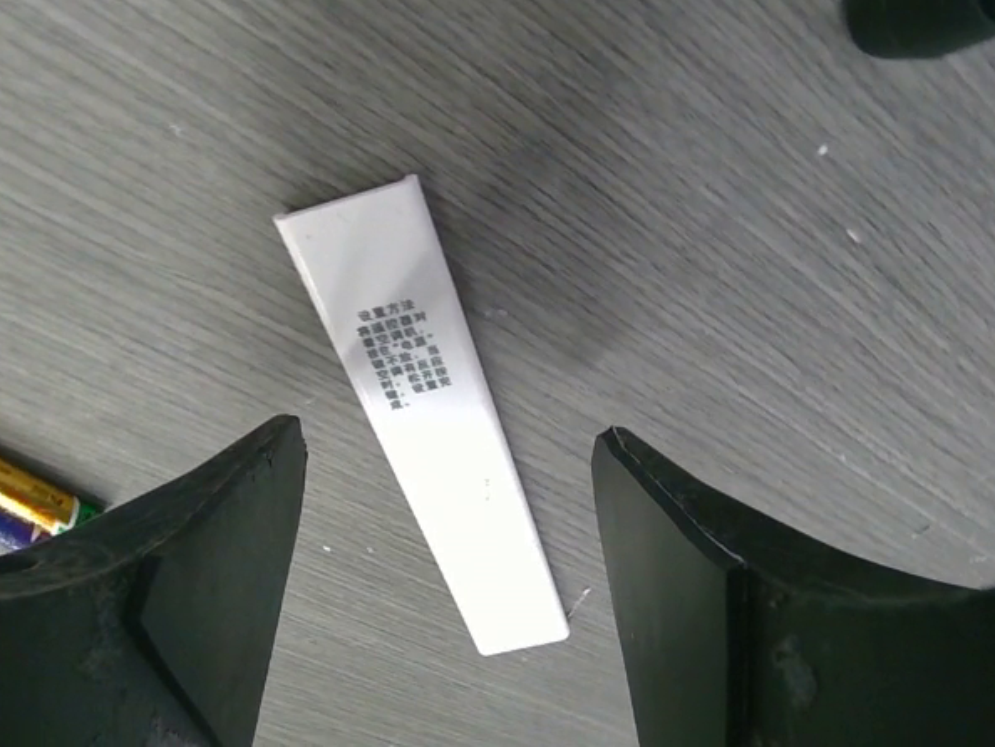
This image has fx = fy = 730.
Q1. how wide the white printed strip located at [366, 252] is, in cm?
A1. 2.8 centimeters

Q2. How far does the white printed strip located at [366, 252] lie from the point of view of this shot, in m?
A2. 0.144 meters

